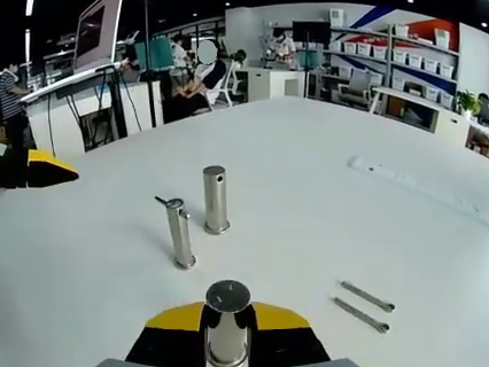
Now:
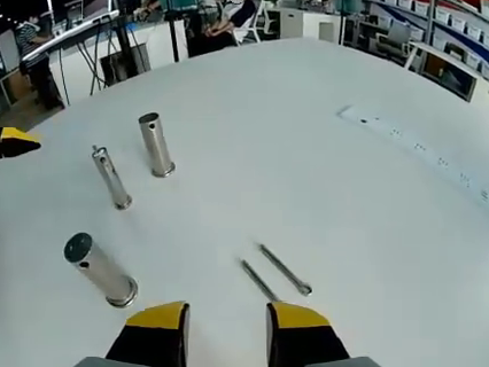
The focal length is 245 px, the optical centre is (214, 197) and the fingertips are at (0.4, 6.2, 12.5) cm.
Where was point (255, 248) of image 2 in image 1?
[338, 286]
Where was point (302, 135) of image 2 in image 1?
[330, 187]
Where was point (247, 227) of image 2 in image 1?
[325, 270]
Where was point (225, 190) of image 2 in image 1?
[289, 241]
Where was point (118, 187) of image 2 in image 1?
[185, 244]
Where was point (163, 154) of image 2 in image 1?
[222, 210]
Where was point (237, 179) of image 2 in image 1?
[295, 230]
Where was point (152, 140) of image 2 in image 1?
[215, 194]
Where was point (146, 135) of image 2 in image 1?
[209, 189]
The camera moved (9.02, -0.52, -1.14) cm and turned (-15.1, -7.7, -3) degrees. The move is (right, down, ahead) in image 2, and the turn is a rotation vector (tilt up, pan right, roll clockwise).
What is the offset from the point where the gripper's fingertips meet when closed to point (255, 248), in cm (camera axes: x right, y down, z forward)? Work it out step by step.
Match in image 1: (338, 286)
Lens distortion: too large to triangulate
Depth ≈ 18.1 cm
Right of the camera = (x − centre x) × depth ÷ focal length = (255 − 214) × 18.1 ÷ 245 = 3.0 cm
Down from the camera = (y − centre y) × depth ÷ focal length = (248 − 197) × 18.1 ÷ 245 = 3.8 cm
From the fingertips = (right, down, depth) − fingertips = (3.0, 3.8, 18.1) − (0.4, 6.2, 12.5) = (2.6, -2.4, 5.6) cm
Between the fingers? no
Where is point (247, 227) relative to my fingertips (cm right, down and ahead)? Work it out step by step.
Match in image 1: (325, 270)
Lens distortion: too large to triangulate
Depth ≈ 19.5 cm
Right of the camera = (x − centre x) × depth ÷ focal length = (247 − 214) × 19.5 ÷ 245 = 2.6 cm
Down from the camera = (y − centre y) × depth ÷ focal length = (227 − 197) × 19.5 ÷ 245 = 2.4 cm
From the fingertips = (right, down, depth) − fingertips = (2.6, 2.4, 19.5) − (0.4, 6.2, 12.5) = (2.2, -3.8, 7.0) cm
Between the fingers? no
